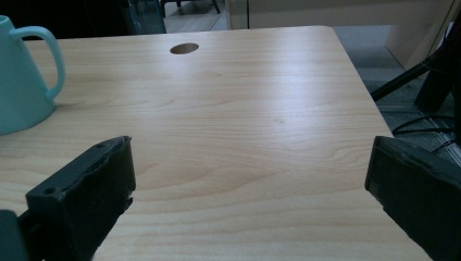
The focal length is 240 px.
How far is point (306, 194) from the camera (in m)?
0.165
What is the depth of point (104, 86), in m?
0.320
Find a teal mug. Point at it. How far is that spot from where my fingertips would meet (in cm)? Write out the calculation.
Where the fingertips would meet: at (248, 144), depth ≈ 11.2 cm
Teal mug: at (27, 106), depth ≈ 25.0 cm
Ahead = object depth - fingertip depth = 25.0 - 11.2 = 13.8 cm
Right of the fingertips ≈ -22.4 cm
Down from the fingertips ≈ -3.2 cm
Straight-line distance = √(ahead² + right² + down²) = √(13.8² + (-22.4)² + (-3.2)²) = 26.5 cm
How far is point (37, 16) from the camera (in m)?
1.242
